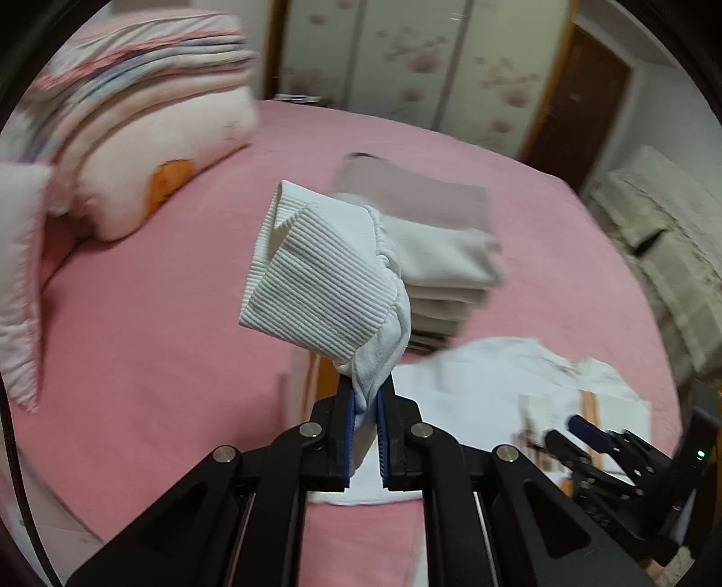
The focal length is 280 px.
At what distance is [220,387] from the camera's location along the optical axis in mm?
286

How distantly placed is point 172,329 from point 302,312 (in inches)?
12.56

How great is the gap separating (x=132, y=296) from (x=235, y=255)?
19.0 centimetres

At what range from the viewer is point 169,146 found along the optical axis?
420 mm

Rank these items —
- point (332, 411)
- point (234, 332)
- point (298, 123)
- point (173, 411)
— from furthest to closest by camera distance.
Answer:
point (298, 123), point (234, 332), point (173, 411), point (332, 411)

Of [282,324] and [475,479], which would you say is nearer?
[475,479]

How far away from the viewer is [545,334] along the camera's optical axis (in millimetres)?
421

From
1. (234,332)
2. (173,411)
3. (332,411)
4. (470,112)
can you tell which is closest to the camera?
(332,411)

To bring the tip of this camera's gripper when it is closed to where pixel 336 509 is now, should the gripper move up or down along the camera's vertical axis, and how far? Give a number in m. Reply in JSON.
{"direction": "down", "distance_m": 0.168}

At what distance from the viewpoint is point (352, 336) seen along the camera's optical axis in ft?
0.345

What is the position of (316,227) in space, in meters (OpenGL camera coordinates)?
(-0.016, 0.028, -0.097)

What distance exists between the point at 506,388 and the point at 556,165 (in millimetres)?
3025

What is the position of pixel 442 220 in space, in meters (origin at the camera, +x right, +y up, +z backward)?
(0.104, 0.108, -0.325)

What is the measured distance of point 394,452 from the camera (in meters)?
0.076

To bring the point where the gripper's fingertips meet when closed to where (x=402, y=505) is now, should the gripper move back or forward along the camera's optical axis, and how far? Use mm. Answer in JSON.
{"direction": "forward", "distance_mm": 105}

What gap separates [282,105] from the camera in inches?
45.98

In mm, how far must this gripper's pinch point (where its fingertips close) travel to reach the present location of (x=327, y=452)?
57

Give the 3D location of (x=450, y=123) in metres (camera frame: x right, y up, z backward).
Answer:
(0.682, 1.374, -1.674)

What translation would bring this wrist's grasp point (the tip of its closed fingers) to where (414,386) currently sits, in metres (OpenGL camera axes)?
(0.067, -0.062, -0.195)

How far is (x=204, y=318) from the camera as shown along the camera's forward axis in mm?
338

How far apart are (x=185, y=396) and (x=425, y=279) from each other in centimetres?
30.9

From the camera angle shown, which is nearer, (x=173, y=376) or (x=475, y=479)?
(x=475, y=479)

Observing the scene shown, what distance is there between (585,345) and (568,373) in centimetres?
11.5

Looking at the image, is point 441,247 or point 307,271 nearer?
point 307,271

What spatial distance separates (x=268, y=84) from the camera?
1.610 m

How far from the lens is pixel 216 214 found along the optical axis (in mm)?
484

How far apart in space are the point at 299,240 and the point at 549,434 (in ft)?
1.212
